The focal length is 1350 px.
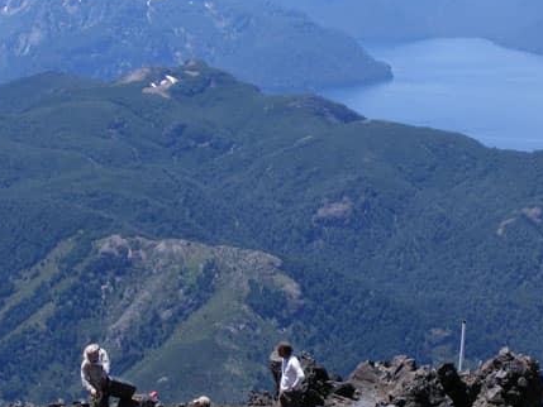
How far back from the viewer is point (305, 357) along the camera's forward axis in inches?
1588

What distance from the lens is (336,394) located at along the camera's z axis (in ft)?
124

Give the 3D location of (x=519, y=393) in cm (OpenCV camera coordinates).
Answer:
(634, 488, 3445)

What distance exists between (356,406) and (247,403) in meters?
4.86

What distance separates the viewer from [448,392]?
35.5m

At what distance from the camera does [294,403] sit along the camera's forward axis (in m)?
31.1

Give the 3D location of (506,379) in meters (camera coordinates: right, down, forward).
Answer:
(6.02, 4.52, 34.48)

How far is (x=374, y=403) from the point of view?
3562cm

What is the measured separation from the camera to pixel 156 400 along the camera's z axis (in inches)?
1339

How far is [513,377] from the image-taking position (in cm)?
3457

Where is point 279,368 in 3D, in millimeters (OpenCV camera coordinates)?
(181, 3893, 31840)

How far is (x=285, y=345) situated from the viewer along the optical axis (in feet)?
100

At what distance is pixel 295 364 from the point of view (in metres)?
30.4
